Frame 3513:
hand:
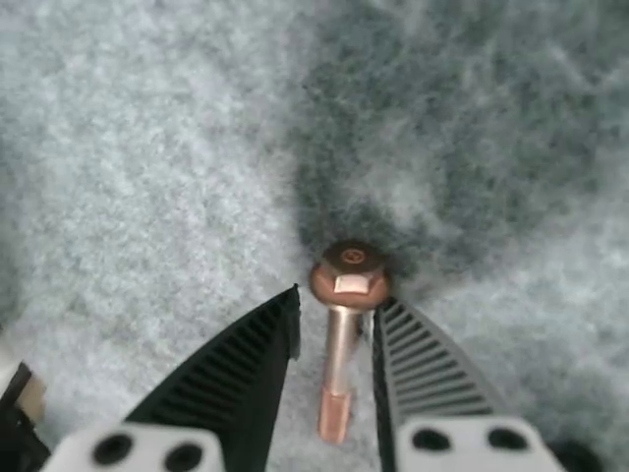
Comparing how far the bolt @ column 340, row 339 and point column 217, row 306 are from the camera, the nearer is the bolt @ column 340, row 339.
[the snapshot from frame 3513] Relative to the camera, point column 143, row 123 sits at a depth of 0.115 m.
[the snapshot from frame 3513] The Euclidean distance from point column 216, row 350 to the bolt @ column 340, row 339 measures 0.031 m.
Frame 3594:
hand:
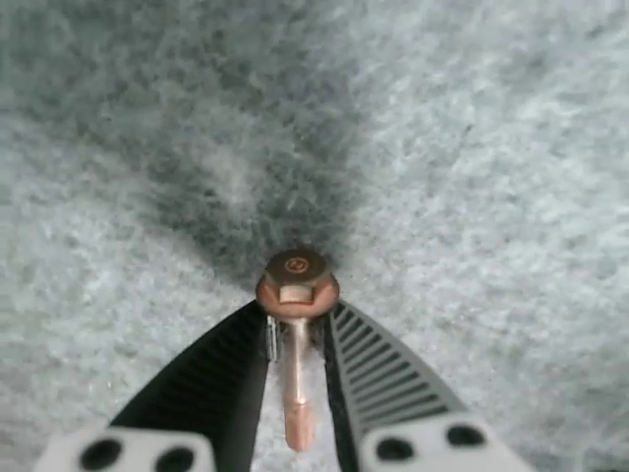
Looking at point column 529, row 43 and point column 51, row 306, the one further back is point column 51, row 306.
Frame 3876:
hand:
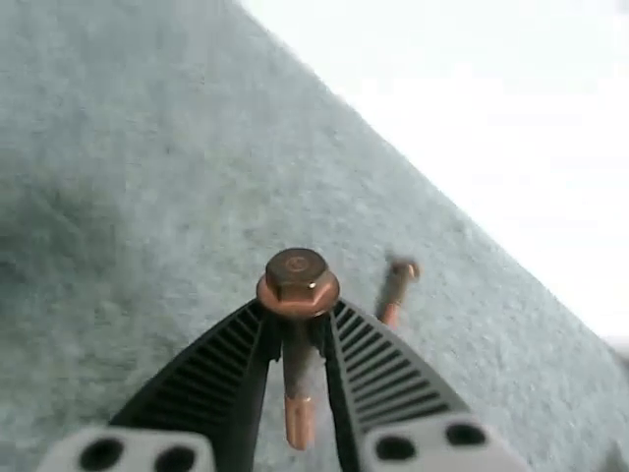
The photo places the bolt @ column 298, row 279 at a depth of 0.109 m.
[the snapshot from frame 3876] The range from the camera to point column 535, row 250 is 0.459 m.
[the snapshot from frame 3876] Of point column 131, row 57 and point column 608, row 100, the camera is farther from point column 608, row 100.
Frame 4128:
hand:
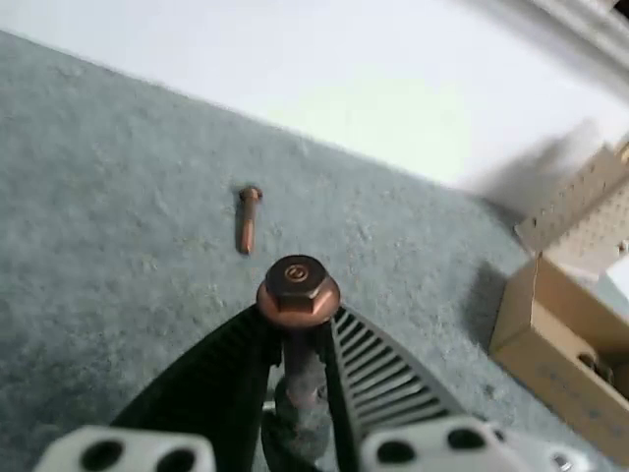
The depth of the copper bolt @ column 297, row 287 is 0.109 m.
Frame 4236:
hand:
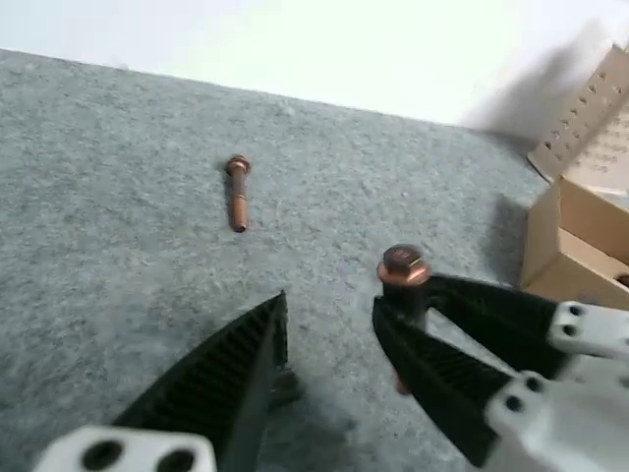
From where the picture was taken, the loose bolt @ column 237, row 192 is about 0.334 m away.
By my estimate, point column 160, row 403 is 0.088 m from the camera.
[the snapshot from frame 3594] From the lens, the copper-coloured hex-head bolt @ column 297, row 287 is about 0.102 m away.
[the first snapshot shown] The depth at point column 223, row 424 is 0.085 m.
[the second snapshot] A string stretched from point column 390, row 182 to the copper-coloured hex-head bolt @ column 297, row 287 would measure 0.034 m.
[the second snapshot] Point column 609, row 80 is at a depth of 0.092 m.
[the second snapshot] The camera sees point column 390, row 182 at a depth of 0.106 m.
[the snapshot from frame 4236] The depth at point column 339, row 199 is 0.384 m.
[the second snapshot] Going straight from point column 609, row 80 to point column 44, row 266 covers 0.143 m.
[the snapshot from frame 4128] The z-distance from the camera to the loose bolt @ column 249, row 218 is 0.366 m.
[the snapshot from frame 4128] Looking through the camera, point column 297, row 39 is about 0.442 m away.
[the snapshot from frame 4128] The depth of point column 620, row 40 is 0.448 m.
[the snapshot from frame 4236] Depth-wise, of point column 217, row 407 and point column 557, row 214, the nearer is point column 217, row 407.
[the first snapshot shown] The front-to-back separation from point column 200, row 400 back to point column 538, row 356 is 0.028 m.
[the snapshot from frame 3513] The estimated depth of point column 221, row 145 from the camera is 0.112 m.
